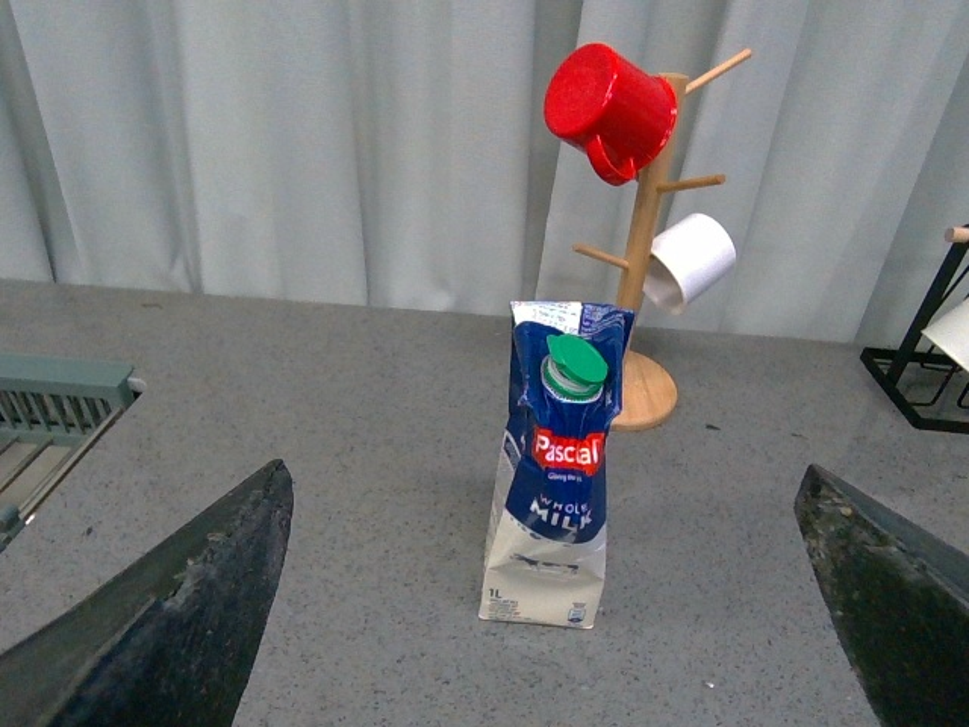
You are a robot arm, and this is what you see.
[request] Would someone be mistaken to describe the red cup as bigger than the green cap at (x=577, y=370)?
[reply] No
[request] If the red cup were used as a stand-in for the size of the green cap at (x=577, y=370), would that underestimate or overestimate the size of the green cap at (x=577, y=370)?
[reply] Overestimate
